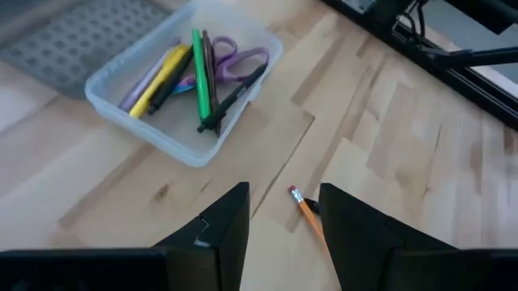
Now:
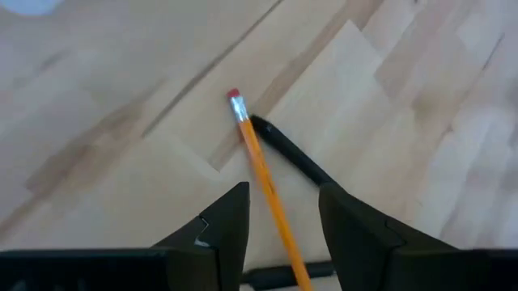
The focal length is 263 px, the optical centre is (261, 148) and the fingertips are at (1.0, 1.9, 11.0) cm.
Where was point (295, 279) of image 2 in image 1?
out of view
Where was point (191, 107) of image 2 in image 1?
[272, 199]
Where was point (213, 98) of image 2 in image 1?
[281, 193]
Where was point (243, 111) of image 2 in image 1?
[299, 196]
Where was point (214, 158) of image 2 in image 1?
[288, 225]
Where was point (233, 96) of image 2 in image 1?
[292, 189]
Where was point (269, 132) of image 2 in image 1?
[316, 206]
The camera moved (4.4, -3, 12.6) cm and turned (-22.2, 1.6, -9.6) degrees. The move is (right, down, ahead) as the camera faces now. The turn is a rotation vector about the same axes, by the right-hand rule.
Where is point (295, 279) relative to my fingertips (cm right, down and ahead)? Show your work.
In image 1: out of view, so can't triangulate
Estimated depth ≈ 16.1 cm
Right of the camera = (x − centre x) × depth ÷ focal length = (295 − 261) × 16.1 ÷ 263 = 2.1 cm
Down from the camera = (y − centre y) × depth ÷ focal length = (279 − 148) × 16.1 ÷ 263 = 8.0 cm
Offset = (right, down, depth) − fingertips = (2.1, 8.0, 16.1) − (1.0, 1.9, 11.0) = (1.1, 6.1, 5.1) cm
Between the fingers? no
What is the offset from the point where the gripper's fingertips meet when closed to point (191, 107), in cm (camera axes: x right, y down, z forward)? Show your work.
In image 1: (272, 199)
Lens distortion: small
Corrected for the turn = (272, 199) rotated by (22.2, -1.6, 9.6) degrees = (265, 97)
Shift in x = 265 − 191 = 74 px
Pixels from centre = 265 − 261 = 4 px
Depth = (focal length × move right − pixels from centre × move ahead) ÷ shift = (263 × 4.4 − 4 × 12.6) ÷ 74 = (1157.2 − 50.4) ÷ 74 = 1106.8 ÷ 74 = 15.0 cm
Right of the camera = (x − centre x) × depth ÷ focal length = (191 − 261) × 15.0 ÷ 263 = -4.0 cm
Down from the camera = (y − centre y) × depth ÷ focal length = (107 − 148) × 15.0 ÷ 263 = -2.3 cm
Offset = (right, down, depth) − fingertips = (-4.0, -2.3, 15.0) − (1.0, 1.9, 11.0) = (-5.0, -4.2, 4.0) cm
Between the fingers? no
